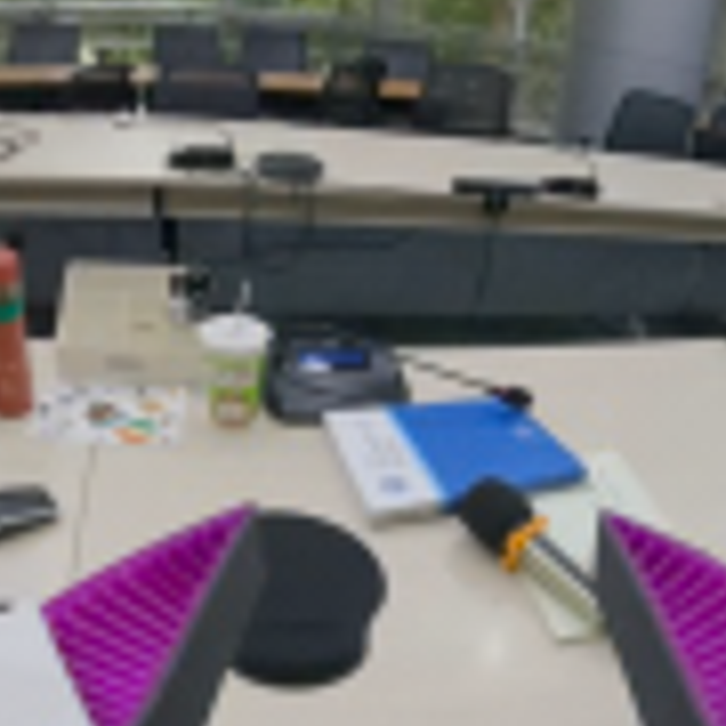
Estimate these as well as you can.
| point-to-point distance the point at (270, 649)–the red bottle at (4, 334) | 0.51 m |
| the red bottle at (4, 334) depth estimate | 0.82 m |
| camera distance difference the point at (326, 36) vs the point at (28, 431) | 4.46 m |
